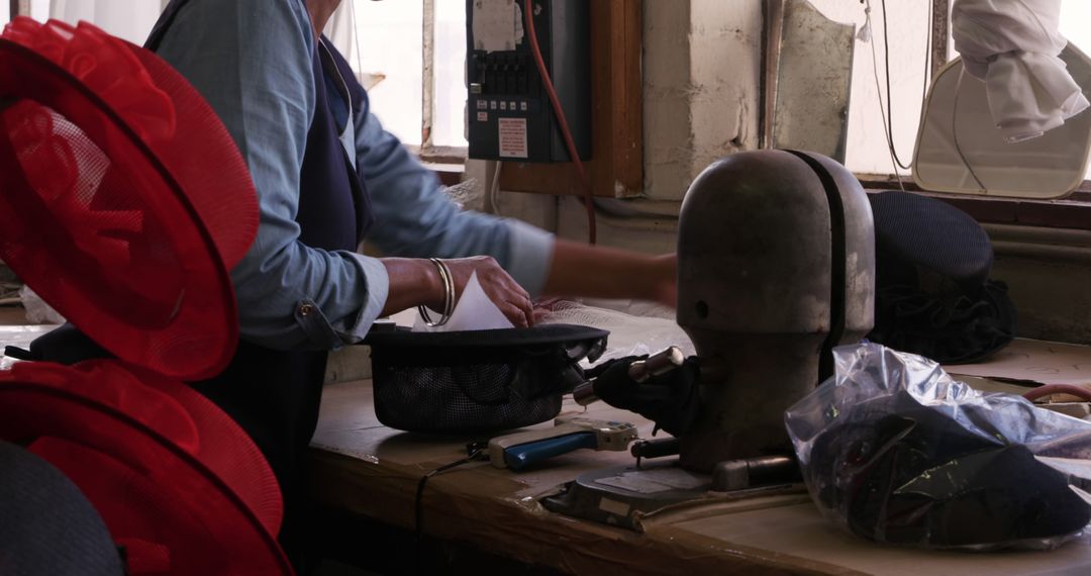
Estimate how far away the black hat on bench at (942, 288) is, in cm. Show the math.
Edges: (943, 201), (943, 364)
Real size parallel to the image plane: about 22.4 cm
Size in pixels = 364 - 201 = 163 px
Focal length: about 2590 px
Distance = focal length * real size / size in pixels = 2590 * 22.4 / 163 = 355.9 cm
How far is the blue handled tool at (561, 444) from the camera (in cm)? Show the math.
Edges: (487, 455), (634, 426)
Real size parallel to the image plane: about 16.5 cm
Size in pixels = sqrt((634 - 487)^2 + (455 - 426)^2) = 150 px
Distance = focal length * real size / size in pixels = 2590 * 16.5 / 150 = 284.9 cm
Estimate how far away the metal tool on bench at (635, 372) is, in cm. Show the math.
Edges: (573, 399), (682, 352)
Real size parallel to the image plane: about 12.4 cm
Size in pixels = sqrt((682 - 573)^2 + (399 - 352)^2) = 119 px
Distance = focal length * real size / size in pixels = 2590 * 12.4 / 119 = 269.9 cm
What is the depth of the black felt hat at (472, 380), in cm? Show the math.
Edges: (365, 343), (608, 338)
Real size parallel to the image plane: about 27.5 cm
Size in pixels = sqrt((608 - 365)^2 + (343 - 338)^2) = 243 px
Distance = focal length * real size / size in pixels = 2590 * 27.5 / 243 = 293.1 cm
